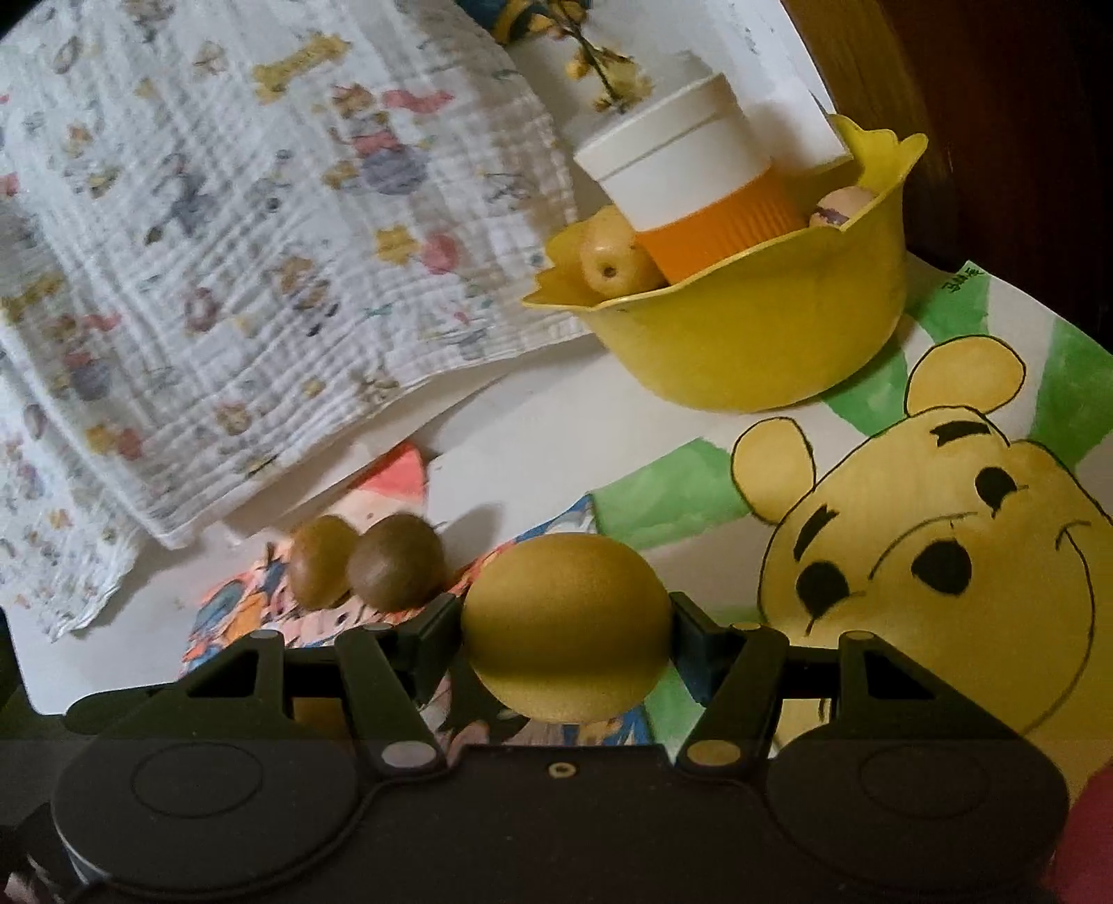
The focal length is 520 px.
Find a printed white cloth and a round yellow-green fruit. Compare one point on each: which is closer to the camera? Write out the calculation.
Printed white cloth: pixel (243, 243), depth ≈ 28.2 cm
Round yellow-green fruit: pixel (567, 626), depth ≈ 11.2 cm
Compare the depths: 11.2 < 28.2
Closer: round yellow-green fruit
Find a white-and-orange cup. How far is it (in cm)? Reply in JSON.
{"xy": [695, 202], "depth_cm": 19.0}
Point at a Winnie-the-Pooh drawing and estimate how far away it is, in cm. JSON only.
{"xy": [939, 557], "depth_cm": 14.6}
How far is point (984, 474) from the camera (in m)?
0.150
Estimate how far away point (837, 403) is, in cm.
22.1
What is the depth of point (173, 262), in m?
0.277
